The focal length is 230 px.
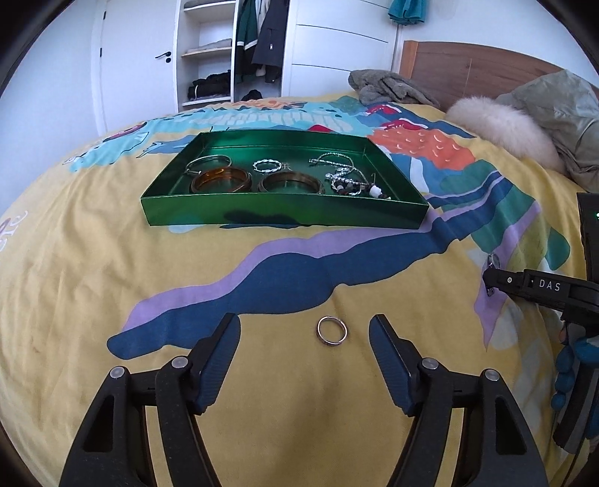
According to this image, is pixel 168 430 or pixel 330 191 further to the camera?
pixel 330 191

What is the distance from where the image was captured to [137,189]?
247 millimetres

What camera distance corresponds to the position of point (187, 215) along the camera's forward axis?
0.199m

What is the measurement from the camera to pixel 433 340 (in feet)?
0.461

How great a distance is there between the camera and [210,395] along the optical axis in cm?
6.6

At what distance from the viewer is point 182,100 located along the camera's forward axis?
1148mm

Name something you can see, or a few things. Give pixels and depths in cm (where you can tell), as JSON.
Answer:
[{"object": "twisted bracelet", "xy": [267, 165]}, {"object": "green tray", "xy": [285, 215], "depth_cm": 21.3}, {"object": "silver ring", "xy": [332, 330]}, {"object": "fur-trimmed jacket", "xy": [502, 126]}, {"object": "wooden headboard", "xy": [468, 66]}, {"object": "open wardrobe", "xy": [225, 53]}]

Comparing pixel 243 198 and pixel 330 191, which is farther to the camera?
pixel 330 191

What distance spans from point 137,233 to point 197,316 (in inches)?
4.95

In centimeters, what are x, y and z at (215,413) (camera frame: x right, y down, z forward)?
(-5.0, 8.8, 10.0)

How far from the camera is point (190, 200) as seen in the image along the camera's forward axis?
0.620 ft

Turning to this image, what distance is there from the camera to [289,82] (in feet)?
3.794

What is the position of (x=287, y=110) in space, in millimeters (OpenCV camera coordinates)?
(-53, -457, 623)

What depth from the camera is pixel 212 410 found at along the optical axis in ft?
0.331

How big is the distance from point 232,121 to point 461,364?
0.617 m

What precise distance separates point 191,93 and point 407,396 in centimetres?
183.7

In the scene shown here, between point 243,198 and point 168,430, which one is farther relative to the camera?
point 243,198

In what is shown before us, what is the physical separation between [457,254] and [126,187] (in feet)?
1.415
